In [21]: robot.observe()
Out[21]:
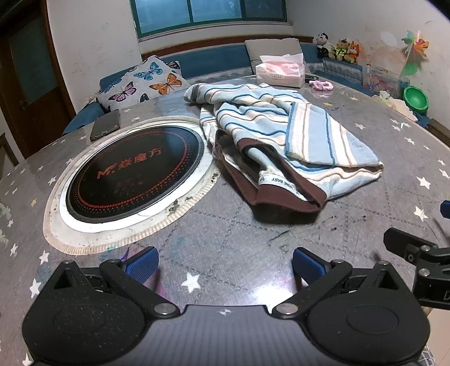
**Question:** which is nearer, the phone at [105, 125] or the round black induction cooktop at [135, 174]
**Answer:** the round black induction cooktop

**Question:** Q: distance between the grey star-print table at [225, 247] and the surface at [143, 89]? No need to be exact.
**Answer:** 152 cm

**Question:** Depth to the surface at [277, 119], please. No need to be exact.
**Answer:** 29 cm

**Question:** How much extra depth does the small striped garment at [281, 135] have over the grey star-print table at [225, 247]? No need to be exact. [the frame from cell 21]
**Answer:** 8 cm

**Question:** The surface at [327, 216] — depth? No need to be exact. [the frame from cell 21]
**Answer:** 18 cm

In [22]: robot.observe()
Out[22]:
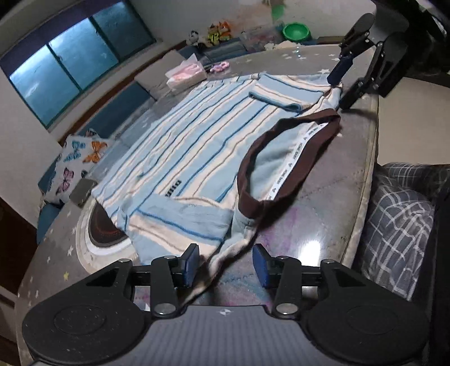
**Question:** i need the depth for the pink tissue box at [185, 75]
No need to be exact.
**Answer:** 57 cm

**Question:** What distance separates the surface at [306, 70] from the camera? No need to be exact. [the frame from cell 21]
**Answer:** 170 cm

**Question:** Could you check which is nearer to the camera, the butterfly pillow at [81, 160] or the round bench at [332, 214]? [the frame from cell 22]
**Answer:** the round bench

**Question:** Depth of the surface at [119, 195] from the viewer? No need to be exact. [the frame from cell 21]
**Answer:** 25 cm

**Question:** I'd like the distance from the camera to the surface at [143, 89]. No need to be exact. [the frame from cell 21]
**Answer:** 129 cm

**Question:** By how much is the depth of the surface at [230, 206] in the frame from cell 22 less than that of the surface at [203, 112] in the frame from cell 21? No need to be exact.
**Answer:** 17 cm

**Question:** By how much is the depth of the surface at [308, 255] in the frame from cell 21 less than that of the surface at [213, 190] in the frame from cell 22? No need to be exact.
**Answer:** 11 cm

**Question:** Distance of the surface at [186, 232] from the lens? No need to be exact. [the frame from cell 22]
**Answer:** 21 cm

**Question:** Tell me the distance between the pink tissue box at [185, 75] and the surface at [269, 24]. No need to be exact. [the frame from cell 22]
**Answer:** 169 cm

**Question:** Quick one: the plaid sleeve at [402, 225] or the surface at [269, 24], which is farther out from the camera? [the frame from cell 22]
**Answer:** the surface at [269, 24]

